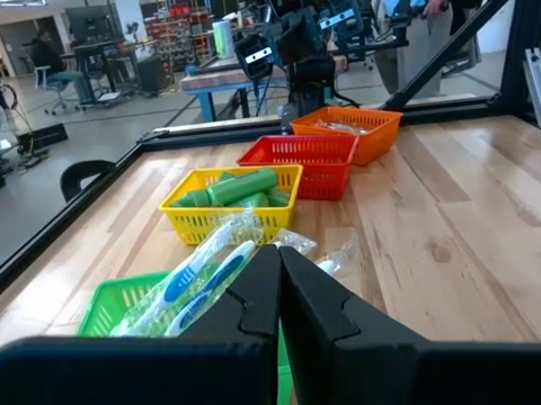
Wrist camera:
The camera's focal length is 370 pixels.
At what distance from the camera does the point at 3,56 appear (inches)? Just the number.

145.3

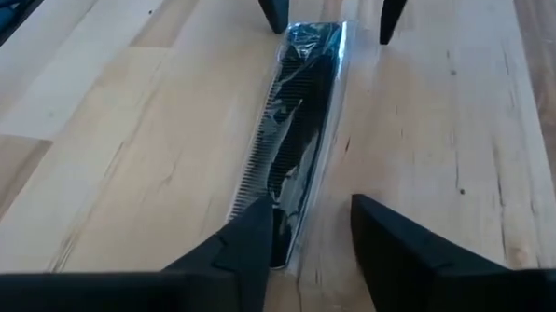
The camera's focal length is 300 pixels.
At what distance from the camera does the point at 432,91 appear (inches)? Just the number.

5.1

